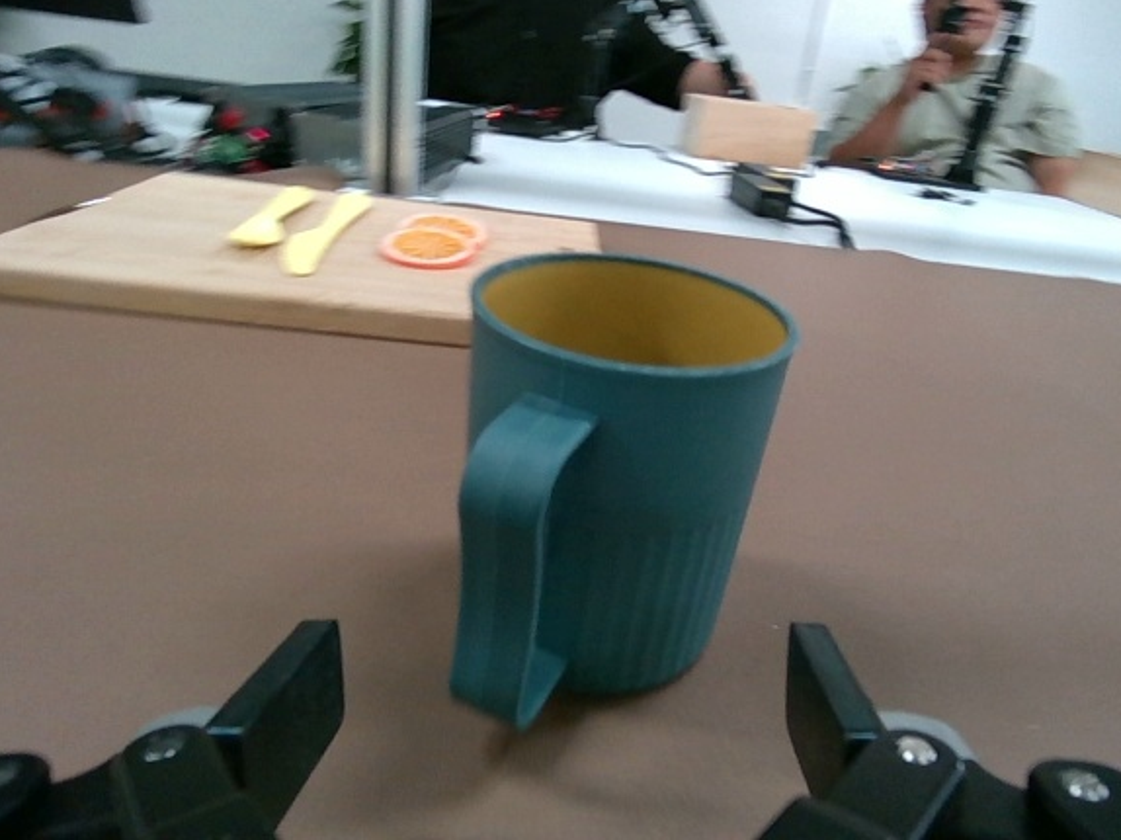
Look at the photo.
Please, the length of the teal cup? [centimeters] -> 11.8
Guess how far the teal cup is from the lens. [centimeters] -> 15.4
